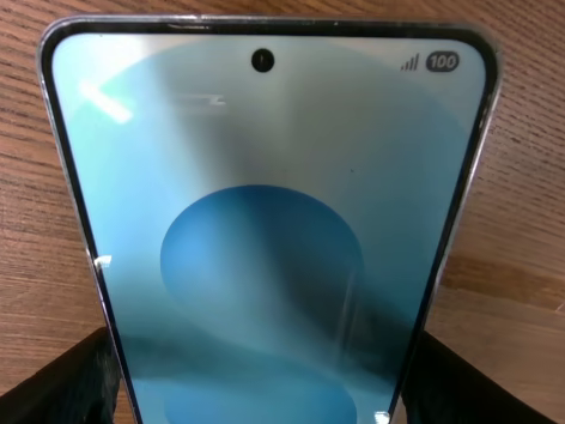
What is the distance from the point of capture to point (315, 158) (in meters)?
0.071

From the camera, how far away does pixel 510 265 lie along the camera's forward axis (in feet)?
0.563

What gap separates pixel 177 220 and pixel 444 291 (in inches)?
5.27

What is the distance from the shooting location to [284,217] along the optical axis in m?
0.075

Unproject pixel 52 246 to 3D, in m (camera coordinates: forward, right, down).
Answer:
(0.114, -0.070, 0.010)

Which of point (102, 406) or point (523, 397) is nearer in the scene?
point (102, 406)

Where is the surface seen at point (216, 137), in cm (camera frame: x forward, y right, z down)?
(6.8, -1.2, -1.3)

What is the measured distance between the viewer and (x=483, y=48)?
0.067 metres

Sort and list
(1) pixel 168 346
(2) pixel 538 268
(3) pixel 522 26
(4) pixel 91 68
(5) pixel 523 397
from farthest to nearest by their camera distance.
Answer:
(5) pixel 523 397
(2) pixel 538 268
(3) pixel 522 26
(1) pixel 168 346
(4) pixel 91 68

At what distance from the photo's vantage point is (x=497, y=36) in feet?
0.396

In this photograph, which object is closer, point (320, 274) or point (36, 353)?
point (320, 274)

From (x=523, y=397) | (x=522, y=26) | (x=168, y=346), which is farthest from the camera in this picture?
(x=523, y=397)

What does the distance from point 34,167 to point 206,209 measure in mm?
62

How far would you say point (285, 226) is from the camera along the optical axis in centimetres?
7.6

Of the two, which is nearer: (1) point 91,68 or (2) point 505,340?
(1) point 91,68

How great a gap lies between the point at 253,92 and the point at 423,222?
41 mm

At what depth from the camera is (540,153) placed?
0.147 metres

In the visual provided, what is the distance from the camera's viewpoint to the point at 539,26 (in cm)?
12.3

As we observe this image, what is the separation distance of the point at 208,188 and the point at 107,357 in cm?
4.4

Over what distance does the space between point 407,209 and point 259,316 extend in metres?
0.039

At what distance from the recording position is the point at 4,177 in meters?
0.102

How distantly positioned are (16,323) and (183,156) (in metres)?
0.100

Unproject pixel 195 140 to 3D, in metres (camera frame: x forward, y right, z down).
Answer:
(0.068, -0.015, -0.013)
